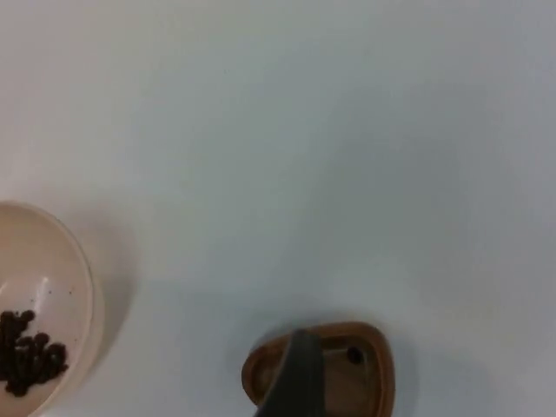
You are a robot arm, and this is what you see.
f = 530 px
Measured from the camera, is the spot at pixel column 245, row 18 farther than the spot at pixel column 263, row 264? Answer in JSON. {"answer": true}
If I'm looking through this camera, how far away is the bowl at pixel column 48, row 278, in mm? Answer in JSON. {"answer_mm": 388}
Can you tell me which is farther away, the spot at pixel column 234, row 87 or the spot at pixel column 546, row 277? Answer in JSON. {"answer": "spot at pixel column 234, row 87"}
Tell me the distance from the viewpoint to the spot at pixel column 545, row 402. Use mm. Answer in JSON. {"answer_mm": 327}
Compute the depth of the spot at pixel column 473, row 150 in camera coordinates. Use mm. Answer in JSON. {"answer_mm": 379}
